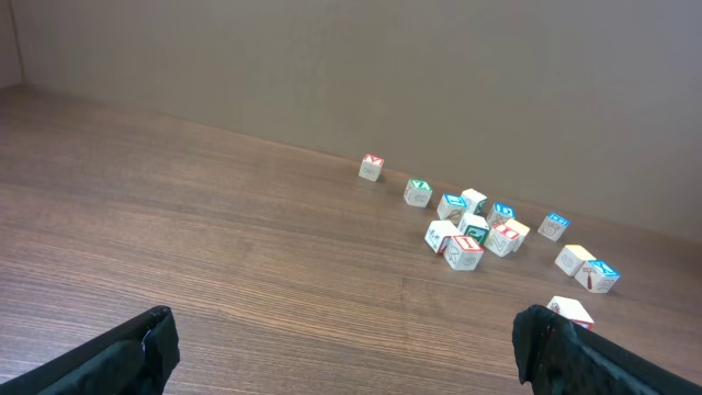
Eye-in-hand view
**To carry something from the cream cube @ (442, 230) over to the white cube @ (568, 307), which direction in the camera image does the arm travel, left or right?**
right

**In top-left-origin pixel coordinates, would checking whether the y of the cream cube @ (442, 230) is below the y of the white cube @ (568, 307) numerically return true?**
yes

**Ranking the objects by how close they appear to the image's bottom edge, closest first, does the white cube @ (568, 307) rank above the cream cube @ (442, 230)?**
yes

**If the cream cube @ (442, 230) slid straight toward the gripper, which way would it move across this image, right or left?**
left

